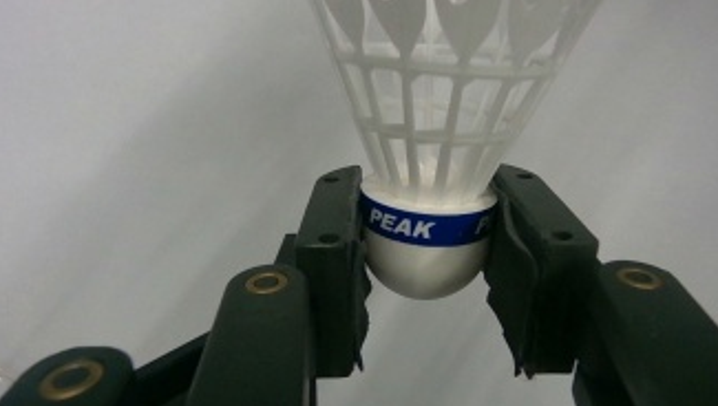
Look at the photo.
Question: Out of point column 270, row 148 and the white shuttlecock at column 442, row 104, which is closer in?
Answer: the white shuttlecock at column 442, row 104

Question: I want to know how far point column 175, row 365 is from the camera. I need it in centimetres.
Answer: around 7.3cm

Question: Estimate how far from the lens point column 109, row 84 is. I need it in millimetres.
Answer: around 169mm

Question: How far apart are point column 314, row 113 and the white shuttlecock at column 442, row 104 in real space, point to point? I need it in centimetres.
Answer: around 10.0cm

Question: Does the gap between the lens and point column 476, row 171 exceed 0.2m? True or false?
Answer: false

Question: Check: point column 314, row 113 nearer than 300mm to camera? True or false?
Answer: true

